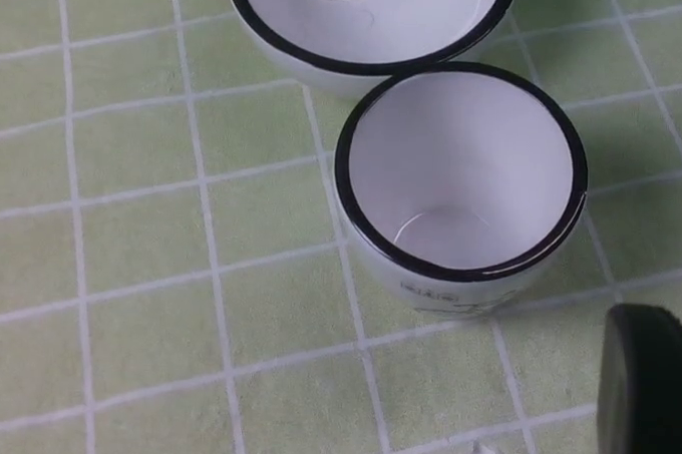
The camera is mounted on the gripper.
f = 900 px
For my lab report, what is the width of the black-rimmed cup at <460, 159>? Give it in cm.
7.6

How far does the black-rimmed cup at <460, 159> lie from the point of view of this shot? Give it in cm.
32.6

